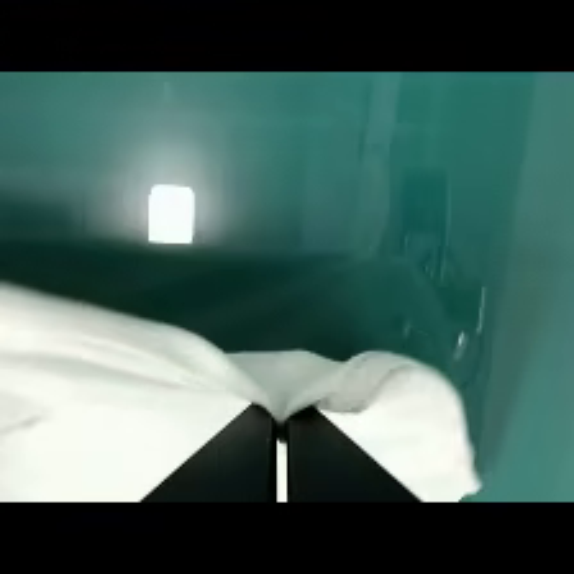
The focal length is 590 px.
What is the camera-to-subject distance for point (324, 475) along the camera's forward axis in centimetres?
11.6

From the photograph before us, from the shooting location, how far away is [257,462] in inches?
4.67

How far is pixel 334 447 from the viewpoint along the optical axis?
129 millimetres

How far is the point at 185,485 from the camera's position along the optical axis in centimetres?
10.8

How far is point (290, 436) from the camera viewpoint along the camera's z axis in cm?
13.9

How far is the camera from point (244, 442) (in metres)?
0.127

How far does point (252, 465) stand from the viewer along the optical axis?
0.117 meters
